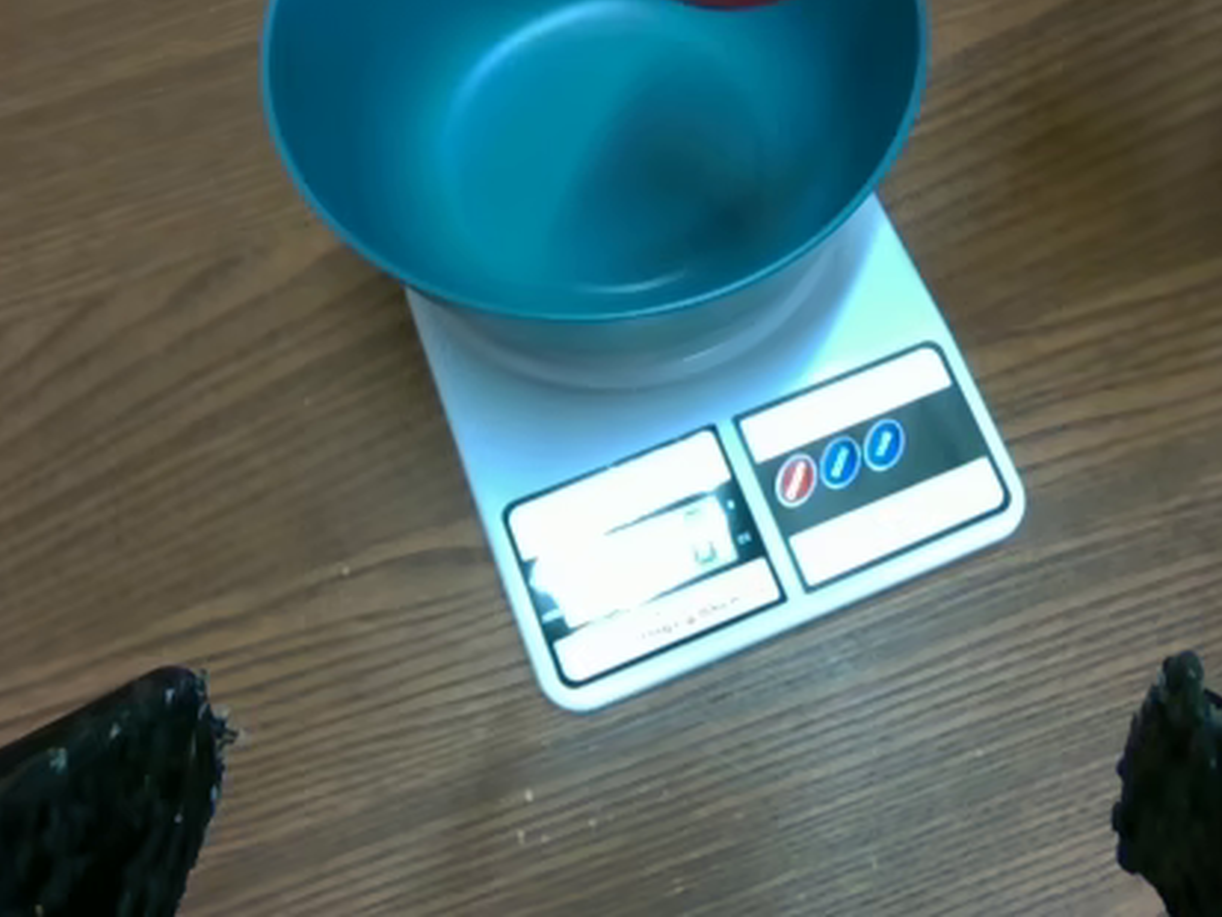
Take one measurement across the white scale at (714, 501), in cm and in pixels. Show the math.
Physical span ≈ 15.1 cm
Edge pixels: (481, 511), (956, 347)
Span in pixels = √((956 − 481)² + (511 − 347)²) = 503 px
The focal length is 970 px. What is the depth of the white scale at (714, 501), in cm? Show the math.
Depth = focal length × physical span / span in pixels = 970 × 15.1 / 503 = 29.1 cm
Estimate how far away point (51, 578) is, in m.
0.297
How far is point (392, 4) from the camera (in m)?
0.280
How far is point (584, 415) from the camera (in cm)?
28.8
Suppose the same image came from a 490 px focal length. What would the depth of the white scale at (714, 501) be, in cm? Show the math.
Depth = focal length × physical span / span in pixels = 490 × 15.1 / 503 = 14.7 cm
